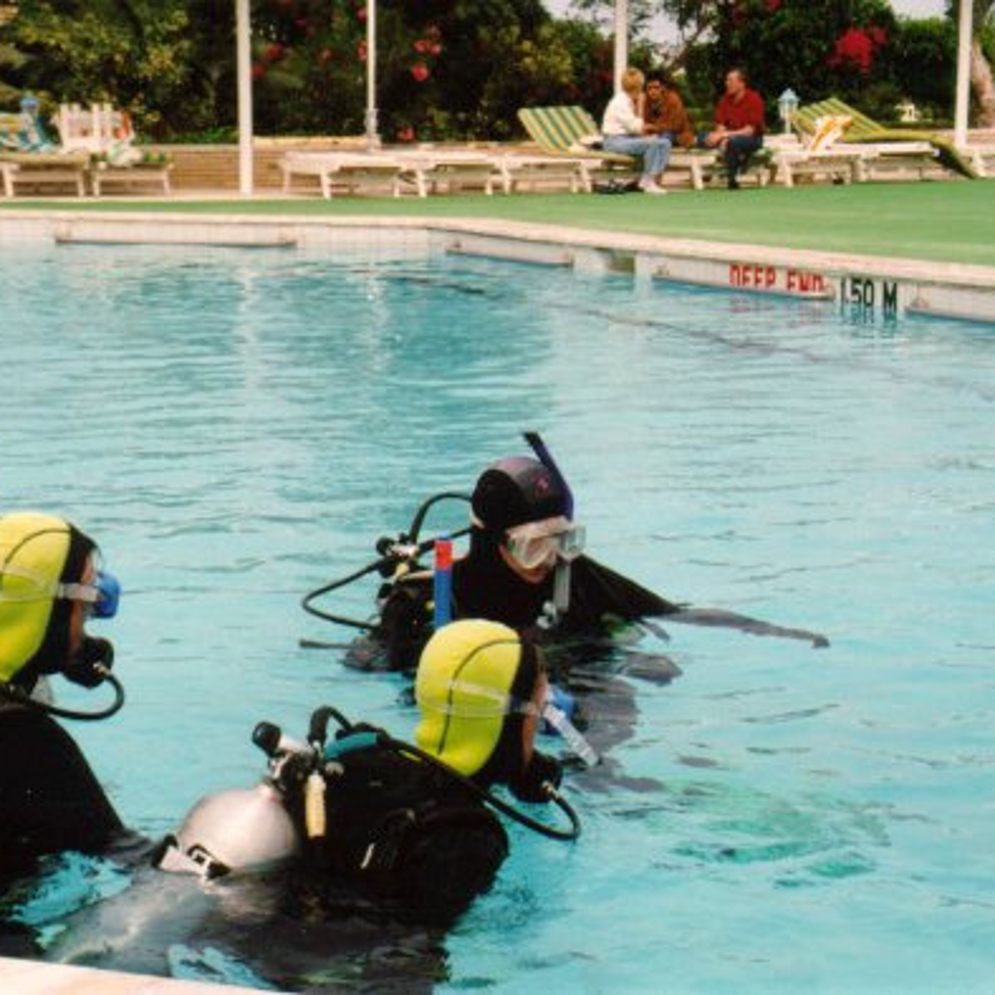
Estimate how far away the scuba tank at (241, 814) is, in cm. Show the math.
Opposite edges: (305, 744), (199, 878)
Physical size ≈ 30.8 cm
Size in pixels = √((305 - 199)² + (878 - 744)²) = 171 px
Focal length ≈ 2090 px
Distance from the camera = focal length · physical size / size in pixels = 2090 · 30.8 / 171 = 376.4 cm
